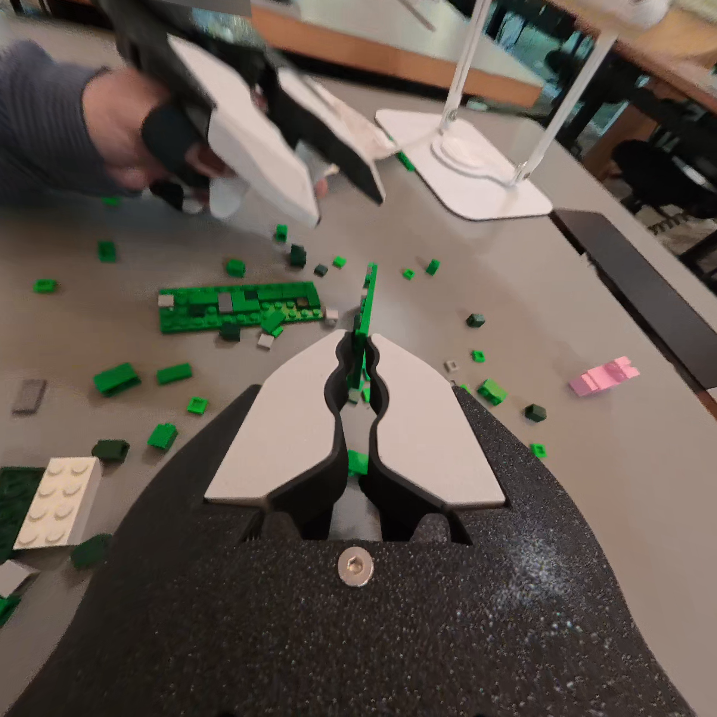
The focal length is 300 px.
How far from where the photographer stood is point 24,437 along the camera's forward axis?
134mm

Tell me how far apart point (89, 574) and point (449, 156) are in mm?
467

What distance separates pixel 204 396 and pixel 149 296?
0.078m

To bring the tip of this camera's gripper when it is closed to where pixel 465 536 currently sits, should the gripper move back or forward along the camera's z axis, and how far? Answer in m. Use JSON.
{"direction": "back", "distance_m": 0.085}

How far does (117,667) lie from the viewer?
3.9cm

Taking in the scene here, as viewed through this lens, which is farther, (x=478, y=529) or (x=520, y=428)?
(x=520, y=428)

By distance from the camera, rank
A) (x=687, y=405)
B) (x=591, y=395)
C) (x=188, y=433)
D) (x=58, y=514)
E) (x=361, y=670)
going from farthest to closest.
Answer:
(x=687, y=405)
(x=591, y=395)
(x=188, y=433)
(x=58, y=514)
(x=361, y=670)

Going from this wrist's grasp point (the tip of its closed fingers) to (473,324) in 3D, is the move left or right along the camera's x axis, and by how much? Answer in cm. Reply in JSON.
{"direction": "right", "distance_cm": 9.0}

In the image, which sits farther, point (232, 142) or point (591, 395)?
point (591, 395)

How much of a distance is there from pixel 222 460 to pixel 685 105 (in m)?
2.325

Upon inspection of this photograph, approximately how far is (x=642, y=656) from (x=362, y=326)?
0.369 feet

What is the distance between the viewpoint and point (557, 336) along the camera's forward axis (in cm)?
25.9

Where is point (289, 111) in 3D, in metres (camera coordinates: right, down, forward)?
(-0.040, -0.142, 0.172)

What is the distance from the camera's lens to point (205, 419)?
0.157m

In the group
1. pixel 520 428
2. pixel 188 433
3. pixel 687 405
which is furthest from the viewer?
pixel 687 405

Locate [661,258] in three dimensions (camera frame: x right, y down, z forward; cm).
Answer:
(39.0, -12.9, 38.7)

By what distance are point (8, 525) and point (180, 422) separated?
66 mm

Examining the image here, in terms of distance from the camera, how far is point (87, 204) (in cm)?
21.1

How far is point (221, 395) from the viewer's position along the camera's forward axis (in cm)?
16.5

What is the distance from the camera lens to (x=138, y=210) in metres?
0.219

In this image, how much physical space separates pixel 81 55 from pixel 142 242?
0.282m

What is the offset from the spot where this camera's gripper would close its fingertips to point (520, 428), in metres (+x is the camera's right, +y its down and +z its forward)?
(0.109, 0.056, 0.058)

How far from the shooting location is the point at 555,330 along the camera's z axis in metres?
0.263

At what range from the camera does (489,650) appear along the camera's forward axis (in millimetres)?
41

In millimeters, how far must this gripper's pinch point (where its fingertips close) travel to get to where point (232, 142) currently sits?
97

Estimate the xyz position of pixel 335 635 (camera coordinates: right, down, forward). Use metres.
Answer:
(-0.003, 0.039, 0.042)

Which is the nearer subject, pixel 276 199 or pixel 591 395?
pixel 276 199
